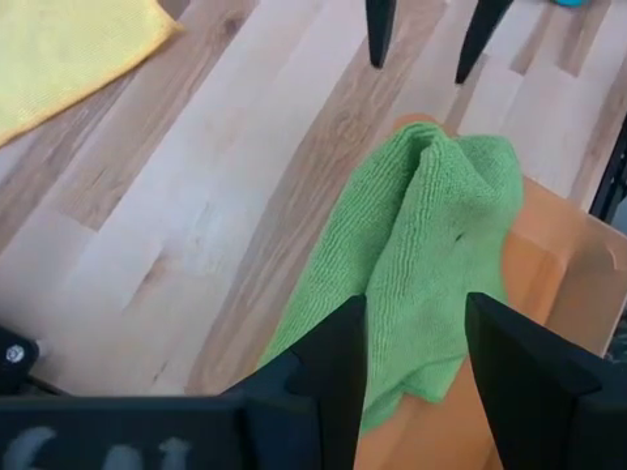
### For the slowest grab of the soft yellow microfiber towel @ [42, 50], should the gripper parked at the right or left edge of the picture be used?
right

### Would the part of the orange tray @ [571, 260] survive a crop that discards the left half of the image?
yes

